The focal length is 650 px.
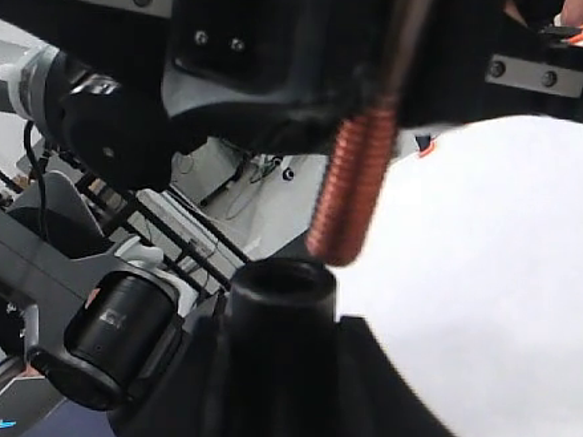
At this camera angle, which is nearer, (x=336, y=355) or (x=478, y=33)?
(x=478, y=33)

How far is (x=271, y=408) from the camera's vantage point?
107mm

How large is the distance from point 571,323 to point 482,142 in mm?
251

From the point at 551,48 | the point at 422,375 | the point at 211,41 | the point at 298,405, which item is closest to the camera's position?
the point at 298,405

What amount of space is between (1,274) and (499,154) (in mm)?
406

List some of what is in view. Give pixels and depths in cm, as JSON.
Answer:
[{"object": "black sleeve", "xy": [279, 363], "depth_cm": 10.5}]

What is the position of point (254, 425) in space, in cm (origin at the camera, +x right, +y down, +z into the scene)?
(-0.6, 3.4, 10.9)

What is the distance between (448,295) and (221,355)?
0.377m

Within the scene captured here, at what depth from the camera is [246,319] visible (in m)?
0.105

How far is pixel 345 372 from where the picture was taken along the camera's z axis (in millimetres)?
104

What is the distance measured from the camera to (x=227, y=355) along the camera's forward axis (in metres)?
0.110

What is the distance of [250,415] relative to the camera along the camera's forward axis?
4.30 inches

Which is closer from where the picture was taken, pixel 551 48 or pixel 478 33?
pixel 478 33

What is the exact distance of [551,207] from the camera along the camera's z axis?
44.8 cm

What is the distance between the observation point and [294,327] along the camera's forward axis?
10.4 centimetres

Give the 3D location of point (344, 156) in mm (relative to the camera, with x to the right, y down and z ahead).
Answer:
(7, -8, 85)

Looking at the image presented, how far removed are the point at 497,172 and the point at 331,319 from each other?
0.454 metres

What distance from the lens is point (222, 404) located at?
0.103 meters
